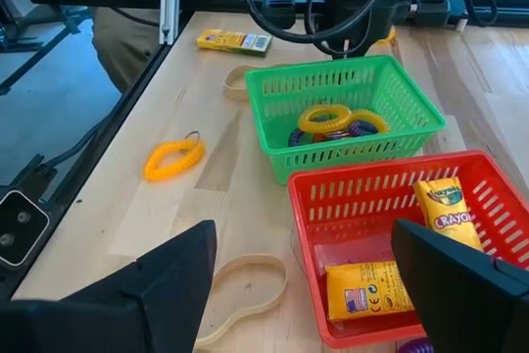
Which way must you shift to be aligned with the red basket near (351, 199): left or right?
right
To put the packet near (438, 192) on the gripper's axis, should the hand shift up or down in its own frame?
down
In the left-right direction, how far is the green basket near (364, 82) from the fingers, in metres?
0.078 m to the right
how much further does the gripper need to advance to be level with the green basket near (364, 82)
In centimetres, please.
25.3 cm
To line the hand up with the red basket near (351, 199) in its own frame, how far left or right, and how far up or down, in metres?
0.044 m to the right and 0.048 m down
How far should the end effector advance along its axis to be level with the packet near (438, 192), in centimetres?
11.5 cm
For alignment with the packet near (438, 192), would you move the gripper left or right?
right
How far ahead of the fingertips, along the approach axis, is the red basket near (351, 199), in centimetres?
12.9 cm
